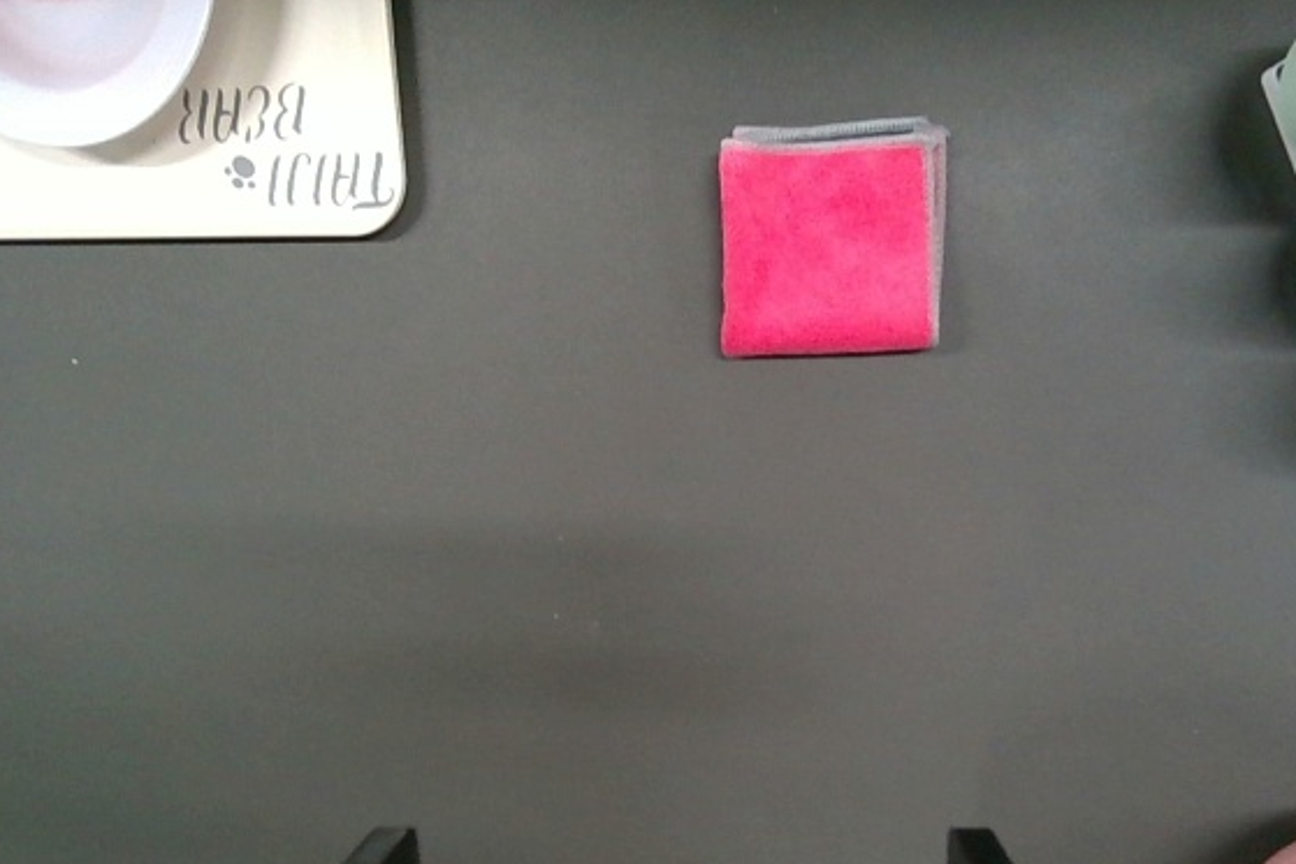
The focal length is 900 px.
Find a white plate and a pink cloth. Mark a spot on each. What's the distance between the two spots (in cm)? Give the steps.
White plate: at (82, 63), depth ≈ 53.0 cm
Pink cloth: at (835, 209), depth ≈ 48.3 cm
Difference in the image plane ≈ 45.5 cm
Depth difference = 53.0 - 48.3 = 4.7 cm
Straight-line distance = √(difference in the image plane² + depth difference²) = √(45.5² + 4.7²) = 45.7 cm
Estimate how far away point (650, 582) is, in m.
0.566
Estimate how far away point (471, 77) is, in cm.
50.8
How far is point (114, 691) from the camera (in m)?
0.635
